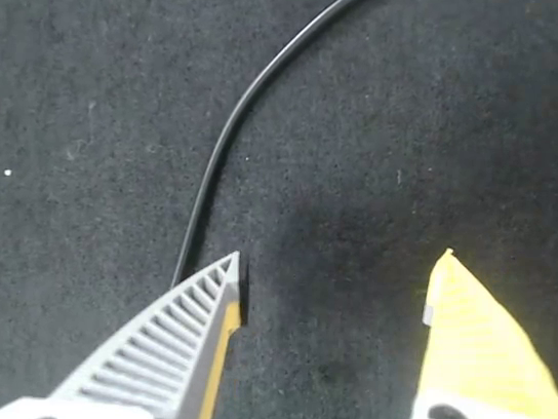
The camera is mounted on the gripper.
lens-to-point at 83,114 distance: 0.15 m
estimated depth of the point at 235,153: 0.15 m
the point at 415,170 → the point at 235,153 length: 0.06 m
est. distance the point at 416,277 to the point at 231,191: 0.06 m
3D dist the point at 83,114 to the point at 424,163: 0.11 m
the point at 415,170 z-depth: 0.14 m
